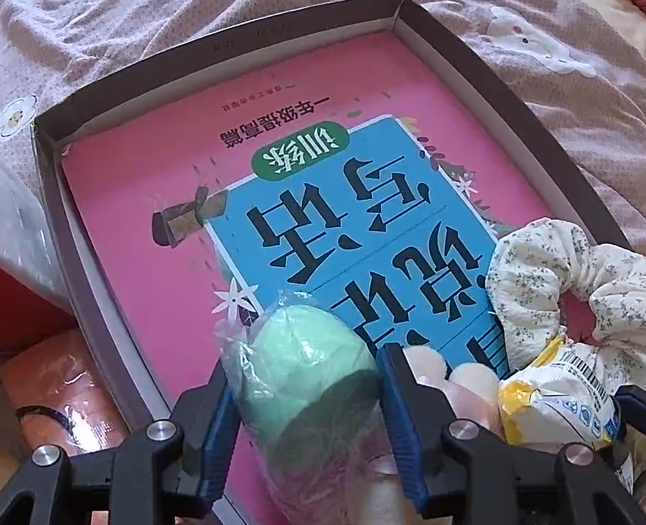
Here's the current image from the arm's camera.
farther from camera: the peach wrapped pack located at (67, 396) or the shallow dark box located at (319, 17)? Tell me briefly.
Looks like the shallow dark box.
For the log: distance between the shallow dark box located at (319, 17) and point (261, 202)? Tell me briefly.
About 117 mm, straight-line.
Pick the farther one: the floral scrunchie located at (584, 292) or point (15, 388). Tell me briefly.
I'd go with the floral scrunchie located at (584, 292).
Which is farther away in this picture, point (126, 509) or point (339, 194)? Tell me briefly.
The farther one is point (339, 194).
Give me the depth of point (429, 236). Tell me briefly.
Somewhere near 178 mm.
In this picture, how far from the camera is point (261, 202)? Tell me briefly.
That's 170 mm.
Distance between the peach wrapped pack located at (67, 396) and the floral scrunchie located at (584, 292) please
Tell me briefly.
Somewhere around 227 mm.
